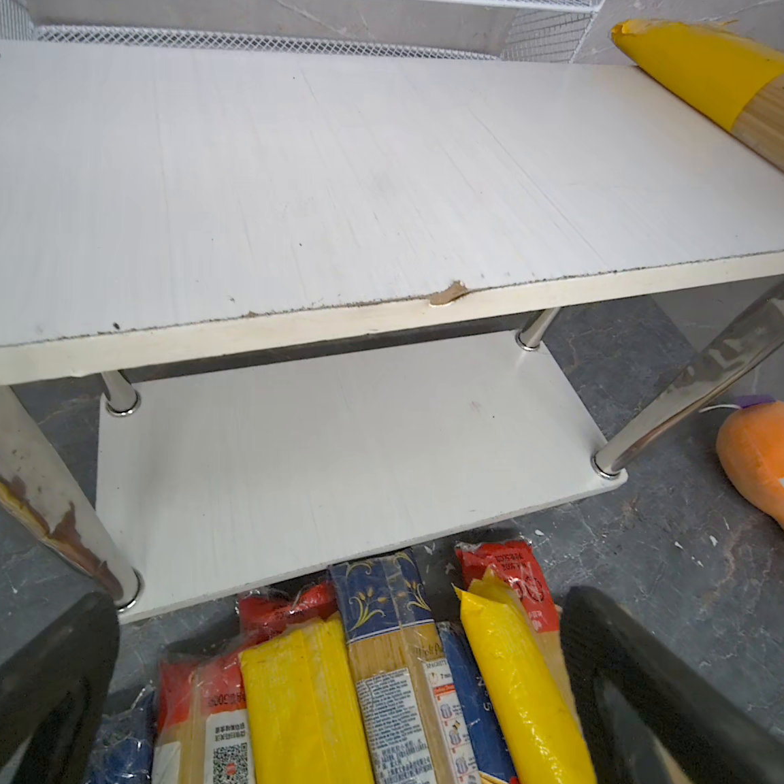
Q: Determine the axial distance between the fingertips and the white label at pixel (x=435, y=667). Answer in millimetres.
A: Something like 149 mm.
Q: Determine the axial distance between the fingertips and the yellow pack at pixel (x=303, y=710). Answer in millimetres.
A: Something like 122 mm.
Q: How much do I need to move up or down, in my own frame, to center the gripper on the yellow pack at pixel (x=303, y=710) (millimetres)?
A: Go 261 mm down.
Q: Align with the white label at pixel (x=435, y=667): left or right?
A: From what I can see, right.
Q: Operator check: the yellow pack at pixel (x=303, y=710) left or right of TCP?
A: Left for the yellow pack at pixel (x=303, y=710).
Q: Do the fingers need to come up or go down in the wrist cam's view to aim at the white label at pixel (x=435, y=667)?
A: It has to go down to point at the white label at pixel (x=435, y=667).
